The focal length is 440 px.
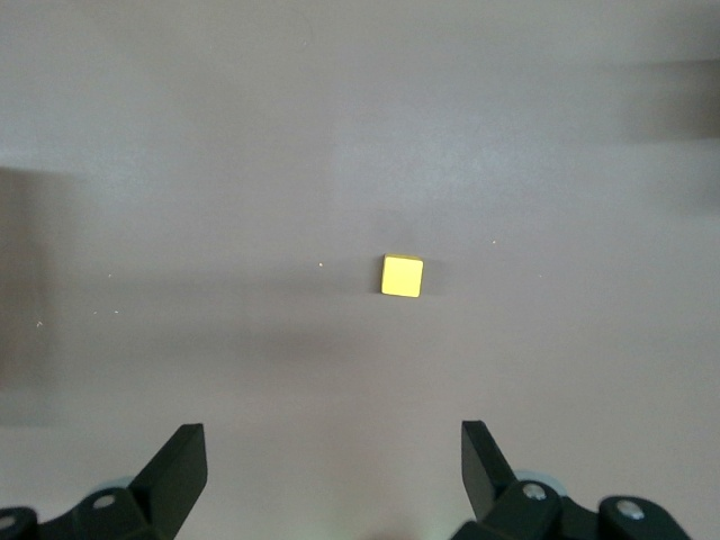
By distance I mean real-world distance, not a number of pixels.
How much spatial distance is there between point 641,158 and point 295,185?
474 millimetres

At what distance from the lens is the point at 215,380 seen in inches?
25.77

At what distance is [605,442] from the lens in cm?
64.4

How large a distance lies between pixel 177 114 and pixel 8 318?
0.41 m

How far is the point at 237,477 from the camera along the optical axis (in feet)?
2.22

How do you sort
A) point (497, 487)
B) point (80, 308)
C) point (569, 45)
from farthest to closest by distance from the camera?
point (80, 308), point (569, 45), point (497, 487)

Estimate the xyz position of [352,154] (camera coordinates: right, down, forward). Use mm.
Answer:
(-14, -161, 599)

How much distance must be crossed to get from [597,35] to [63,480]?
40.34 inches

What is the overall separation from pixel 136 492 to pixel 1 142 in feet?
2.36

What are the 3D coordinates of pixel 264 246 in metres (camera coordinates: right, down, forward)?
(-0.140, -0.036, 0.623)

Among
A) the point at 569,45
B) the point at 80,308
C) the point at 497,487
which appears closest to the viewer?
the point at 497,487

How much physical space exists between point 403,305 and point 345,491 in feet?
1.01

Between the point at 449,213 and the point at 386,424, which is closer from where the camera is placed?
the point at 449,213

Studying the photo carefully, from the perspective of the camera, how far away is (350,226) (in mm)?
614

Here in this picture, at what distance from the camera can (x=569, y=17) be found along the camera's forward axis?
0.56m

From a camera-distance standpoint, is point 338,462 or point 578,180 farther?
point 338,462

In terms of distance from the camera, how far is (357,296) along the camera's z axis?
0.63 metres

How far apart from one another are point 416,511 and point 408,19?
713 mm

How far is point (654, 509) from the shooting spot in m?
0.09

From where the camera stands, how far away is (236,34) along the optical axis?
58.2cm

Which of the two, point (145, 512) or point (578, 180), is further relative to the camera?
point (578, 180)

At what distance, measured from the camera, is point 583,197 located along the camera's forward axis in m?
0.59

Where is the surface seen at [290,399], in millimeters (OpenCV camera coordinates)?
(-108, 193, 654)
